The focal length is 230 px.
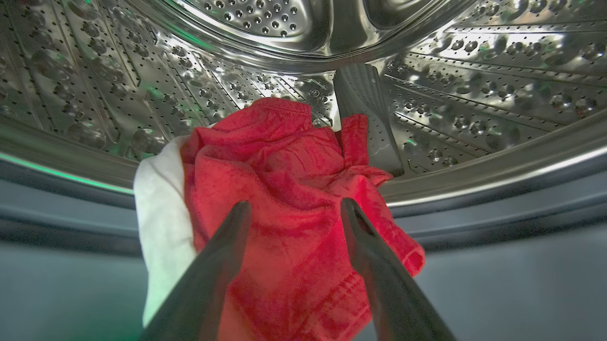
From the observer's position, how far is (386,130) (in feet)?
0.821

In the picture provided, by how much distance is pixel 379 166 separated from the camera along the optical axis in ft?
0.750

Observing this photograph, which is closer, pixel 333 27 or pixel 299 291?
pixel 299 291

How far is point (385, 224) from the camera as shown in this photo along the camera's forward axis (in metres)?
0.129

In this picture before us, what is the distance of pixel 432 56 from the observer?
0.949 ft

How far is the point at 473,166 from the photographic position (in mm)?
152

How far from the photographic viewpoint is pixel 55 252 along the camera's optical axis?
3.63 inches

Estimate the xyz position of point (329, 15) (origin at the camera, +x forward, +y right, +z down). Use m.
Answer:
(0.283, 0.032, -0.186)

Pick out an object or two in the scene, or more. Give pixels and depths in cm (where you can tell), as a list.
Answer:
- grey gasket (497, 222): 12.3 cm
- white band (166, 215)

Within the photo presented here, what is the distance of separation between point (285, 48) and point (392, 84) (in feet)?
0.505

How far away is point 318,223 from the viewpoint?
14.2cm

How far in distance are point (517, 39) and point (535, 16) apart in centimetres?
2.3

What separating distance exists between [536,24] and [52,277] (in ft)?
1.290

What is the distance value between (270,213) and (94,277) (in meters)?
0.087

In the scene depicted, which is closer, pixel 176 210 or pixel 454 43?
pixel 176 210

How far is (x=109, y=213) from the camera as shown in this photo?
115 millimetres

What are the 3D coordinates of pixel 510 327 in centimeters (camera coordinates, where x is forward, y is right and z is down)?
(10.3, 9.8, 7.6)

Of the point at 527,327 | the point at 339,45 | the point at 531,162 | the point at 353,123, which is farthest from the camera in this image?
the point at 339,45
